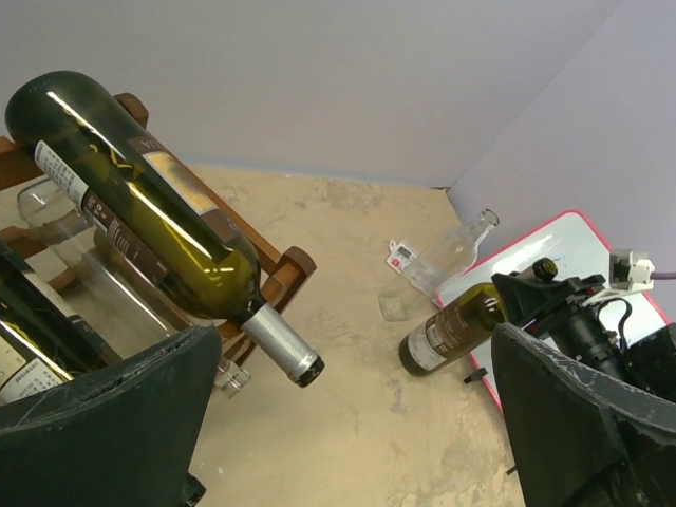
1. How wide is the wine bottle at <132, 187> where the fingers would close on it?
Approximately 7 cm.
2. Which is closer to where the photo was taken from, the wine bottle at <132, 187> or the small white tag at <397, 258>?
The wine bottle.
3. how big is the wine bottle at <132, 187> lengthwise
Approximately 29 cm.
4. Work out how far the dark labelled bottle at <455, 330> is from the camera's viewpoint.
Approximately 63 cm.
